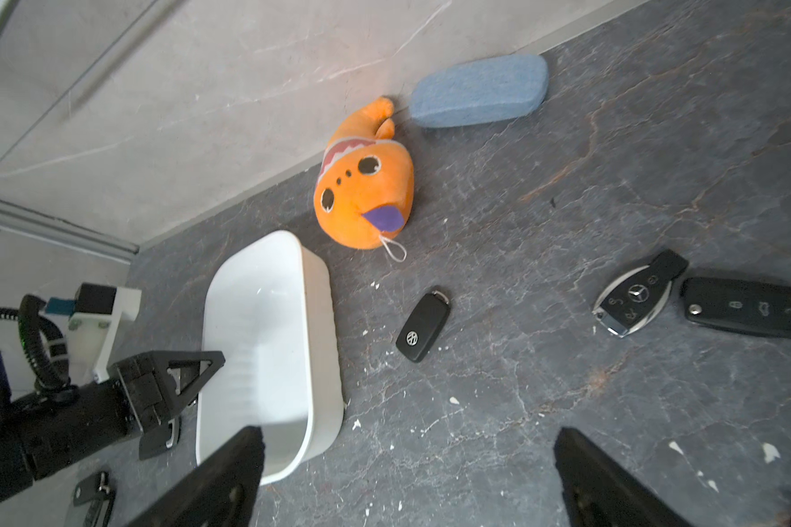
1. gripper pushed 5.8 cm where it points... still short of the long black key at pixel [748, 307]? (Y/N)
Y
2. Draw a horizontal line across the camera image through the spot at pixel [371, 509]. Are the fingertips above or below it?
above
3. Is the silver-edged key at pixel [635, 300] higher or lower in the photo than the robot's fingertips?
higher
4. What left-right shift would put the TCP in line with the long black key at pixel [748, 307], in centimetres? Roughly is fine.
22 cm to the right
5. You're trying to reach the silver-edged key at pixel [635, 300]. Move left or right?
right
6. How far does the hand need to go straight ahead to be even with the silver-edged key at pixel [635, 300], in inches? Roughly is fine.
5 in
